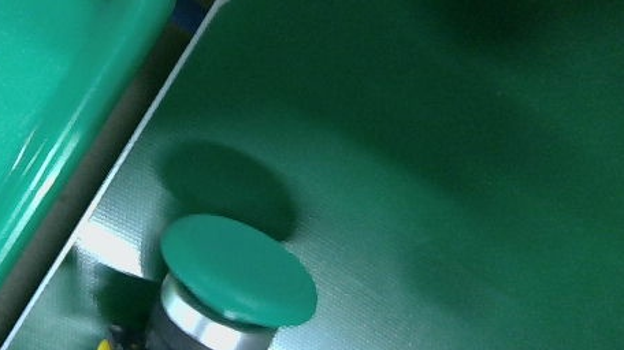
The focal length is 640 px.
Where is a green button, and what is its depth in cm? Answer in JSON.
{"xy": [238, 271], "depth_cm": 14.3}
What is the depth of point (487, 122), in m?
0.154
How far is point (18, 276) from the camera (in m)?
0.236
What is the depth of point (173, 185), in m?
0.159
